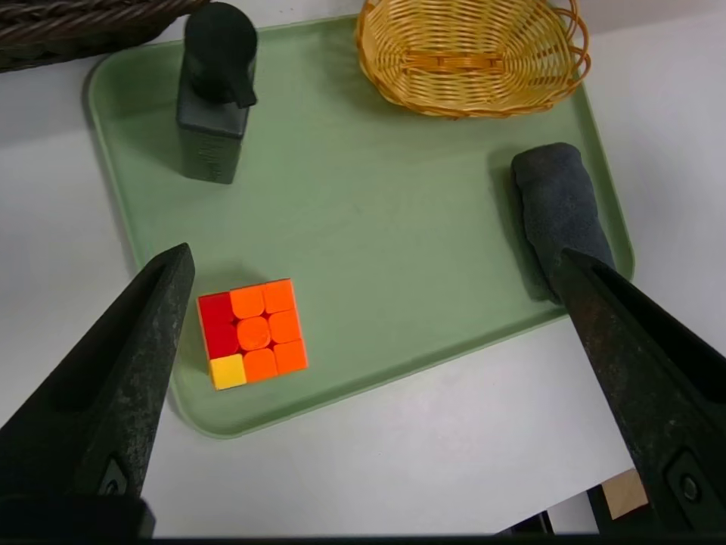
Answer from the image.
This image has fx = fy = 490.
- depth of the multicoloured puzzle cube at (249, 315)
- 28.3 centimetres
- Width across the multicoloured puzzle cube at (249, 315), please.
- 5.4 centimetres
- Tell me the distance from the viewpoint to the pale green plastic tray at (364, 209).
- 36.4 centimetres
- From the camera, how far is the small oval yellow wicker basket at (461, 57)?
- 37.6 centimetres
